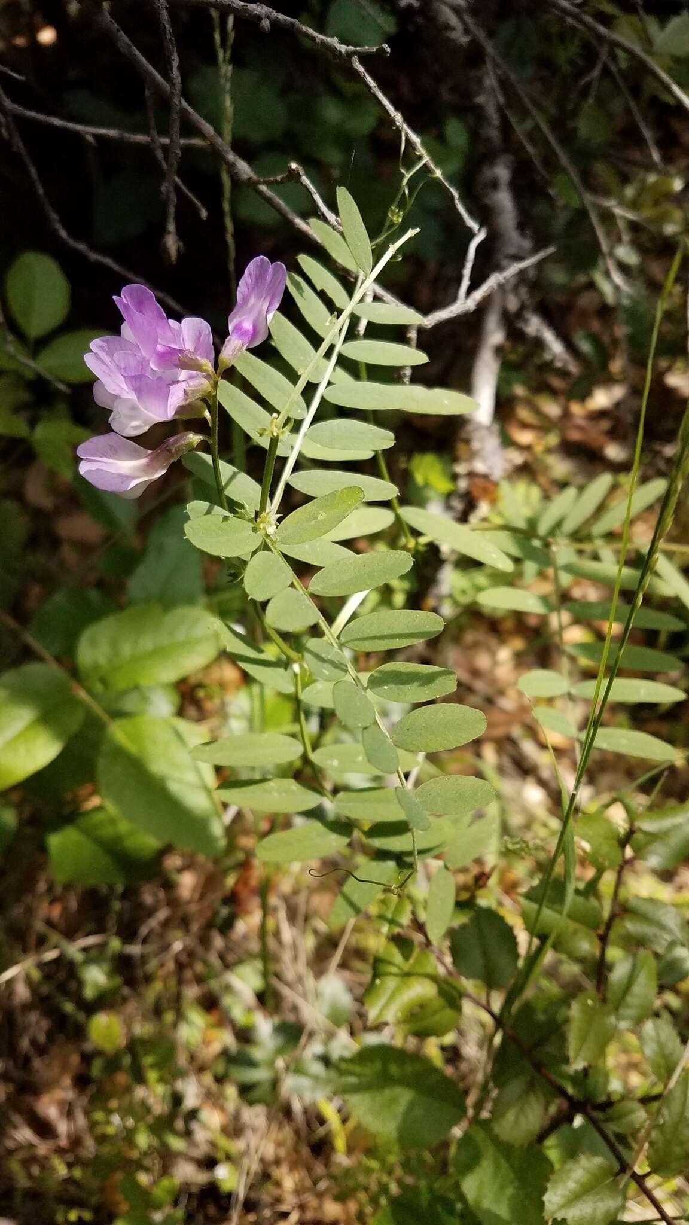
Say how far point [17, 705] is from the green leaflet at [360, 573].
123 mm
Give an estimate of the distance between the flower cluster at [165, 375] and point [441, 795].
84 mm
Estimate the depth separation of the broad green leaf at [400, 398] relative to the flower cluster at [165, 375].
40 mm
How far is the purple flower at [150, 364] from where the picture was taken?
146 mm
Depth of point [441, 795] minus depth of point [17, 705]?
-83 mm
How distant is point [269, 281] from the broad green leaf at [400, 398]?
46 mm
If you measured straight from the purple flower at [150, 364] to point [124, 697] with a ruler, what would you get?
128 mm
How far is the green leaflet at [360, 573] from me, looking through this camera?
162 mm
